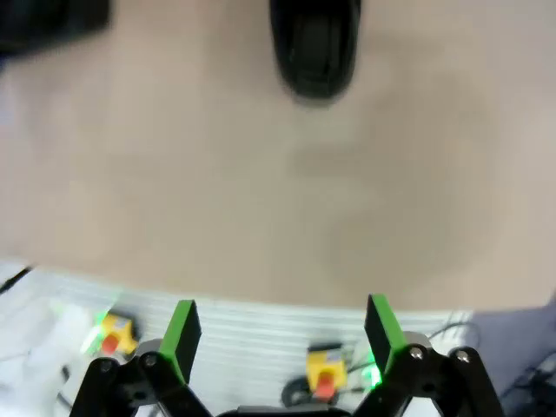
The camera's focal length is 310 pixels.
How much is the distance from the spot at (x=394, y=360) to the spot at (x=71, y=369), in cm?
Roughly 80cm in a straight line.
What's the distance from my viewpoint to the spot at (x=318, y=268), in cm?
Close to 39cm.
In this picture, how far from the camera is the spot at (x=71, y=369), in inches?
It's roughly 23in from the lens.
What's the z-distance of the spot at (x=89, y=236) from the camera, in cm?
That's 43cm.
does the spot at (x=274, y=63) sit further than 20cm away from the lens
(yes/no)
yes
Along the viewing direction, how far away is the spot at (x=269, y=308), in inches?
Maybe 24in.
